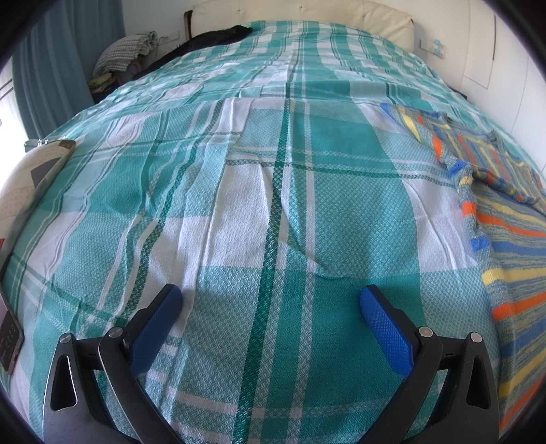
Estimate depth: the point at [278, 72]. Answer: about 35.8cm
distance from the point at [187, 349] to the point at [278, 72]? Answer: about 47.6cm
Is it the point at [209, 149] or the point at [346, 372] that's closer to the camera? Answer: the point at [346, 372]
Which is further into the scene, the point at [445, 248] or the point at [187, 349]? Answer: the point at [445, 248]
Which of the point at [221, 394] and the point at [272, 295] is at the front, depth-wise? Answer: the point at [221, 394]
